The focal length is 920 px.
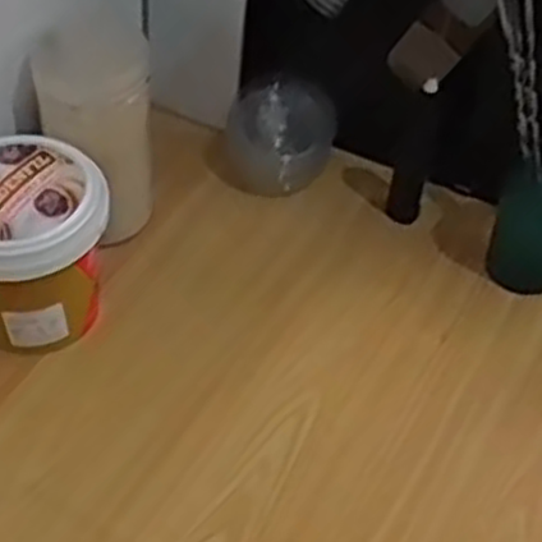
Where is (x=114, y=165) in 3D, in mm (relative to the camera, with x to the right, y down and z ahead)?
(-128, -85, 753)

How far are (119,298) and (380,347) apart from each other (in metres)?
0.214

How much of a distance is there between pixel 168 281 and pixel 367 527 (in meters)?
0.266

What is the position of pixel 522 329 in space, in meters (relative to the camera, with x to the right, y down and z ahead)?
(0.195, 0.049, 0.768)

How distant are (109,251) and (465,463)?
33.7 centimetres

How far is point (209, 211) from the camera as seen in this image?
0.841 meters

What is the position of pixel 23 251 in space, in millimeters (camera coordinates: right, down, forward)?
(-173, -15, 633)

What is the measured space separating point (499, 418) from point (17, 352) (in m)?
0.372

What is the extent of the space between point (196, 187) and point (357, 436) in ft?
0.953

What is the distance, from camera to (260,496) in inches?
25.41

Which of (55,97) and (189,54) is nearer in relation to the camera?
(55,97)

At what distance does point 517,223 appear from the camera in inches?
30.90

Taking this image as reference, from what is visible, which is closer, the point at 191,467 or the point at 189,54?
the point at 191,467

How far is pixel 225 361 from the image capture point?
73.8cm

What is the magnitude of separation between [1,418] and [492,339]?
387 millimetres

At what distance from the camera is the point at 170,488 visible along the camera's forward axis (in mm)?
646

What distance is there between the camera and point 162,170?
86.3cm

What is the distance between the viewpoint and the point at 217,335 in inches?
29.63

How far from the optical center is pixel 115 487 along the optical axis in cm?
64.1

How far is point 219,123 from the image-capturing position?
0.899m
